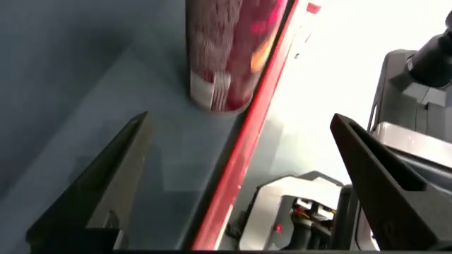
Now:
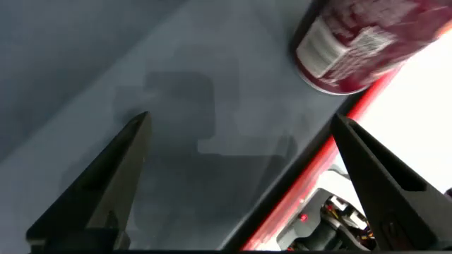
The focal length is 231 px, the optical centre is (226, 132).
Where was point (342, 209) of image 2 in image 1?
[309, 207]
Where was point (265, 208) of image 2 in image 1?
[200, 209]
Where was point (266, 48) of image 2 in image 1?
[171, 95]
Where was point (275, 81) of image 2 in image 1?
[183, 116]
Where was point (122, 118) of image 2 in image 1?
[69, 178]
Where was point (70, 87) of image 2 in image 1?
[16, 168]
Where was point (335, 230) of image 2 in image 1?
[310, 229]
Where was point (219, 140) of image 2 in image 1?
[152, 170]
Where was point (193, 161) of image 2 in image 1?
[135, 193]
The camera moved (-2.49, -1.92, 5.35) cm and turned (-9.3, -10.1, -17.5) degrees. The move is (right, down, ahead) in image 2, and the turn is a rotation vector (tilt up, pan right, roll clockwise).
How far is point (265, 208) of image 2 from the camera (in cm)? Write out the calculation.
In image 1: (200, 209)
Lens distortion: small
Corrected for the turn = (200, 209) rotated by (9.3, 10.1, 17.5) degrees = (225, 164)
Shift in y = 164 - 208 = -44 px
Pixels from centre = 164 - 132 = 32 px
Depth = (focal length * move down - pixels from centre * move ahead) / shift = (231 * (-1.92) - 32 * 5.35) / (-44) = (-443.52 - 171.2) / (-44) = -614.72 / (-44) = 14.0 cm
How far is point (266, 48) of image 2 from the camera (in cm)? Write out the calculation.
In image 1: (171, 95)
Lens distortion: small
Corrected for the turn = (171, 95) rotated by (9.3, 10.1, 17.5) degrees = (230, 48)
Shift in x = 230 - 266 = -36 px
Pixels from centre = 230 - 226 = 4 px
Depth = (focal length * move right - pixels from centre * move ahead) / shift = (231 * (-2.49) - 4 * 5.35) / (-36) = (-575.19 - 21.4) / (-36) = -596.59 / (-36) = 16.6 cm
